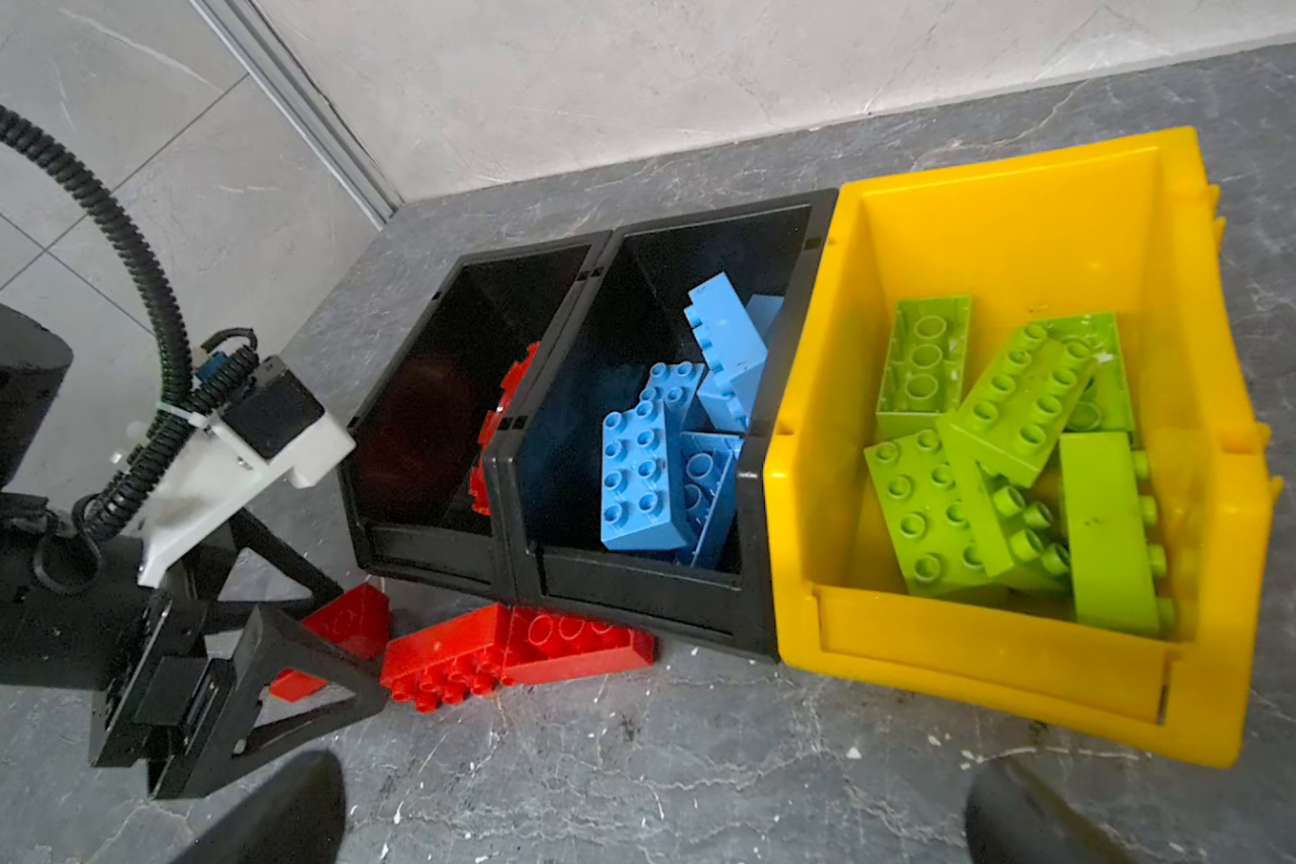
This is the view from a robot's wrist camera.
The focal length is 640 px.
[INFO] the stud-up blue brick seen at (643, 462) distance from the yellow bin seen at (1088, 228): 191 mm
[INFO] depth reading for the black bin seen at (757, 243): 302 mm
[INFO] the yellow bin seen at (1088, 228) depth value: 241 mm
